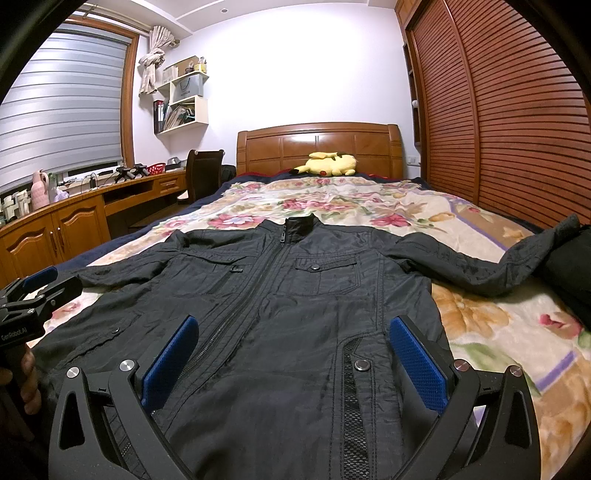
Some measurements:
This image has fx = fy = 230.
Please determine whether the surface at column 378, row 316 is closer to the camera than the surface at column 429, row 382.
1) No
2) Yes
1)
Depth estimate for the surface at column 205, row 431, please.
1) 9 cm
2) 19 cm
1)
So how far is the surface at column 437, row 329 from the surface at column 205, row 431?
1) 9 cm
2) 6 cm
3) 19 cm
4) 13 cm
3)
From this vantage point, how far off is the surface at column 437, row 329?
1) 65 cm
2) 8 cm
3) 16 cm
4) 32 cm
3)
